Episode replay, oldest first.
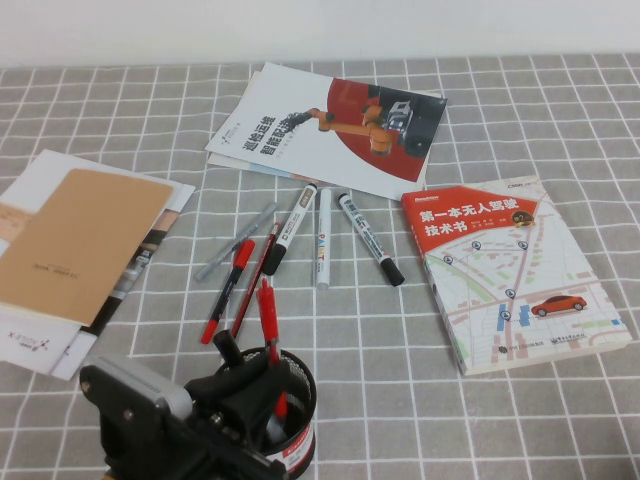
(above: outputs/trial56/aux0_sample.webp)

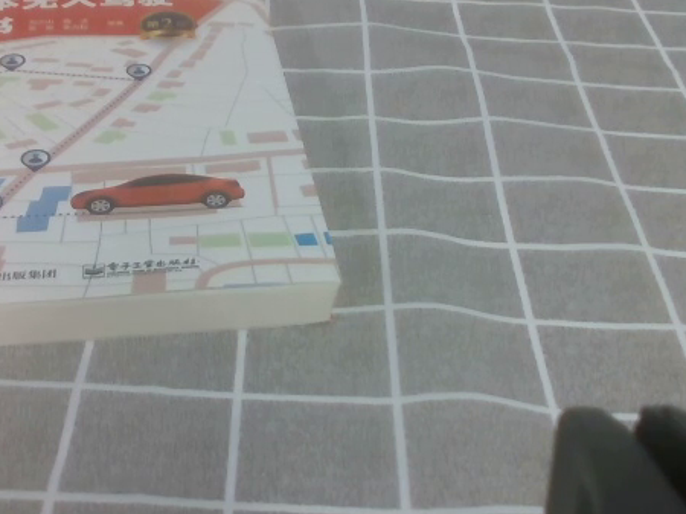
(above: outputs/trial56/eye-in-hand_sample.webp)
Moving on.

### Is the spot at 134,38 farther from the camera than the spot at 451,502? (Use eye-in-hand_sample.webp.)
Yes.

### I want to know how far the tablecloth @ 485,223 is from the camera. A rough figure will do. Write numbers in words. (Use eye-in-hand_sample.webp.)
Thirty-three centimetres.

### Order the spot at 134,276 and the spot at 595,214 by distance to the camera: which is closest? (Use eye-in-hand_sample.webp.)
The spot at 134,276.

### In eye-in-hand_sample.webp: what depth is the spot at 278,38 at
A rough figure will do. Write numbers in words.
Forty-two centimetres.

